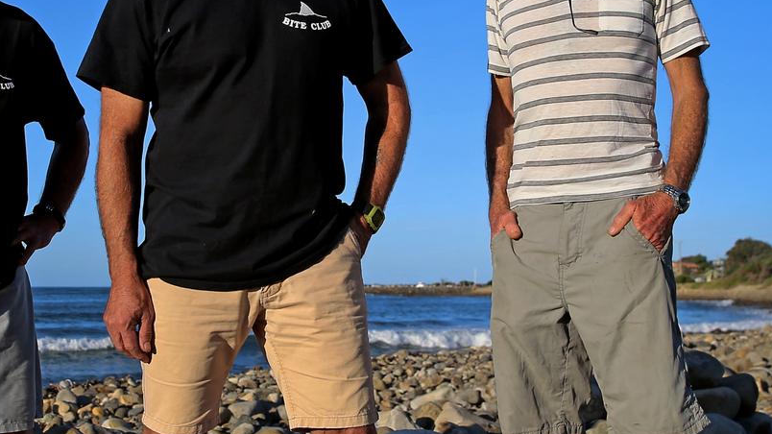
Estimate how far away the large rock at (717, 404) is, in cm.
637.1
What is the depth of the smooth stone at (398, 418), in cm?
748.4
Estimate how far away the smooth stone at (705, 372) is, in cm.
730.5
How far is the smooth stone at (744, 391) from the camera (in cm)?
681.2
